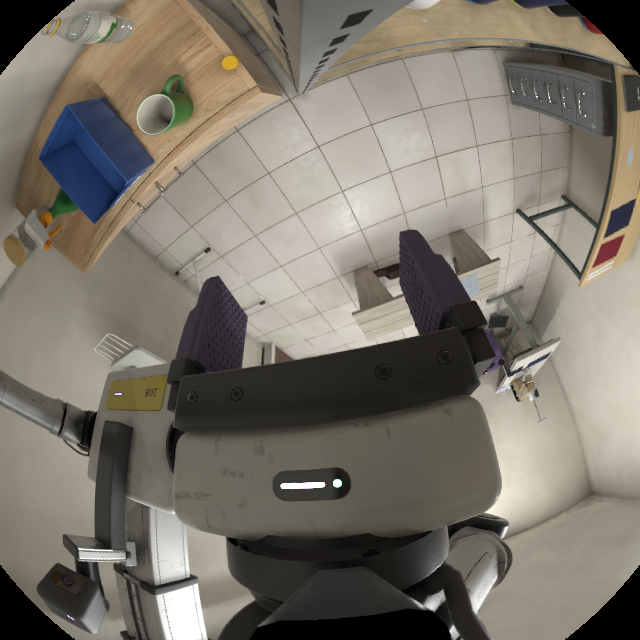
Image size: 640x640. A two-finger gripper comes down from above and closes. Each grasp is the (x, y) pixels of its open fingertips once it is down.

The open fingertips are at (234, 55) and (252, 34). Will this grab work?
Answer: No

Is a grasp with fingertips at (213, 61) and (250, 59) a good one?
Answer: Yes

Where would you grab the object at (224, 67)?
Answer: [[222, 74], [239, 51]]

